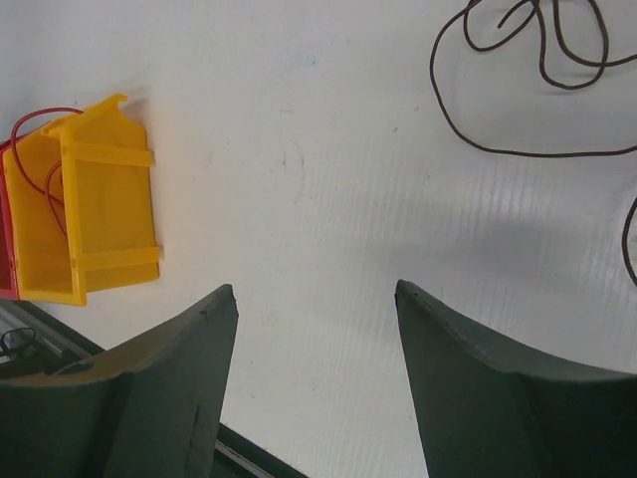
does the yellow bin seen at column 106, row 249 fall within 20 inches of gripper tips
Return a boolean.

true

